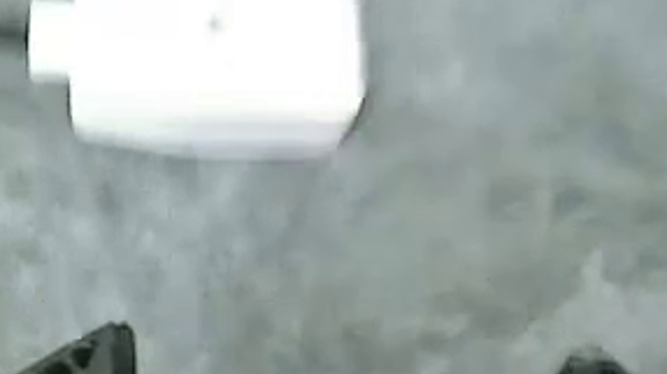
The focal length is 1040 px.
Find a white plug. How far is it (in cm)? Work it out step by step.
Location: (196, 49)
Endpoints: (29, 51), (361, 51)
Span in the image = 361 - 29 = 332 px
Physical span ~ 5.6 cm
Depth = focal length * physical span / span in the image = 1040 * 5.6 / 332 = 17.5 cm
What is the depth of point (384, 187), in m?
0.192
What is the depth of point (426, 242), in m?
0.190
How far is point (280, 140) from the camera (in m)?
0.186
